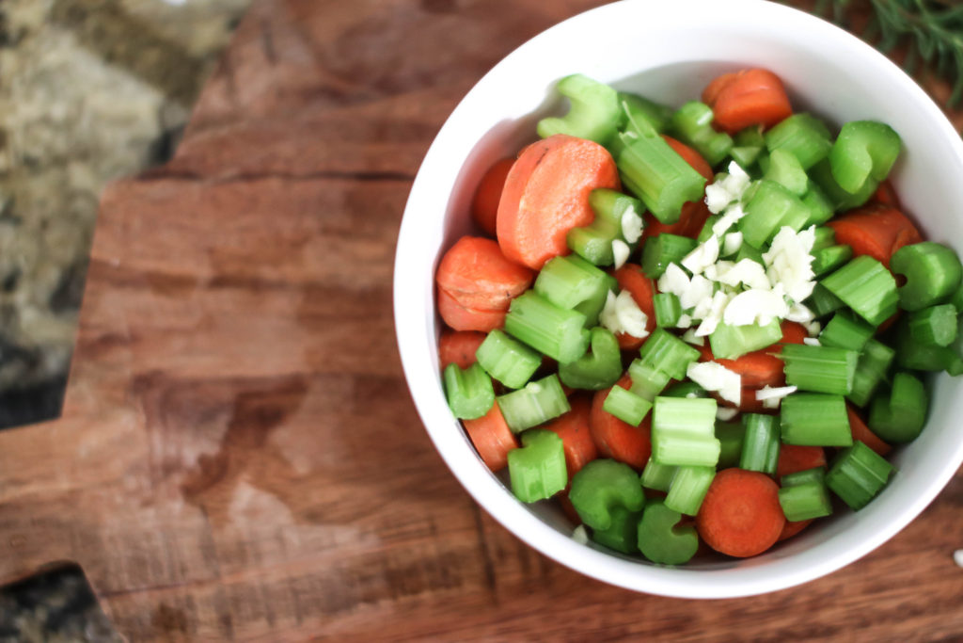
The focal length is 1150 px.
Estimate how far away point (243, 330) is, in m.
0.359
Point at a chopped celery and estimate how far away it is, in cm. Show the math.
Location: (547, 327)
Edge pixels: (510, 307), (587, 348)
Size in the image = √((587 - 510)² + (348 - 307)²) = 87 px
True size ≈ 2.3 cm
Distance from the camera = focal length × true size / size in the image = 1150 × 2.3 / 87 = 30.4 cm
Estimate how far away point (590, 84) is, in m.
0.308
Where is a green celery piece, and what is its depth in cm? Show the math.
Location: (658, 175)
Edge pixels: (620, 135), (685, 202)
Size in the image = √((685 - 620)² + (202 - 135)²) = 93 px
True size ≈ 2.4 cm
Distance from the camera = focal length × true size / size in the image = 1150 × 2.4 / 93 = 29.7 cm
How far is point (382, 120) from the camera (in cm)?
36.4
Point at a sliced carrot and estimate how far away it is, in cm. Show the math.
Location: (551, 197)
Edge pixels: (508, 256), (591, 141)
Size in the image = √((591 - 508)² + (256 - 141)²) = 142 px
True size ≈ 3.7 cm
Distance from the camera = focal length × true size / size in the image = 1150 × 3.7 / 142 = 30.0 cm
